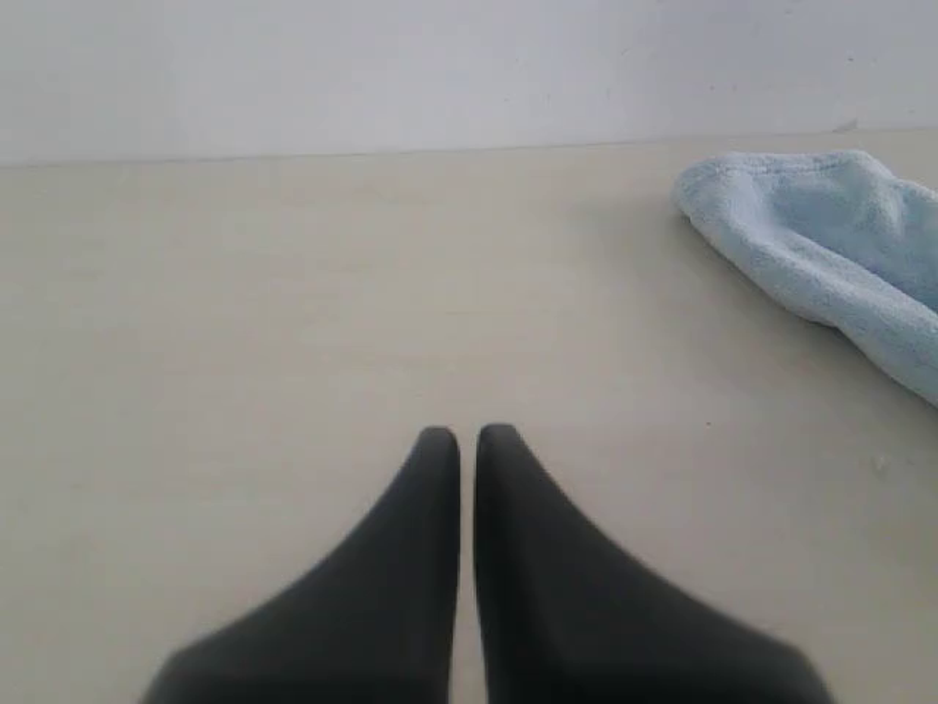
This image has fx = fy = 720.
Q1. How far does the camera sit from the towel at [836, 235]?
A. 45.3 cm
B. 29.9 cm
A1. A

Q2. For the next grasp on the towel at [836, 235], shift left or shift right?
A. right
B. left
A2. A

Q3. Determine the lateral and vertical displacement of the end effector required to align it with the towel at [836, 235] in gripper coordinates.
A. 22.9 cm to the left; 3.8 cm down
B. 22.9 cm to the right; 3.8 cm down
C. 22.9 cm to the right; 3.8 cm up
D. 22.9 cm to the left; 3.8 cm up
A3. B

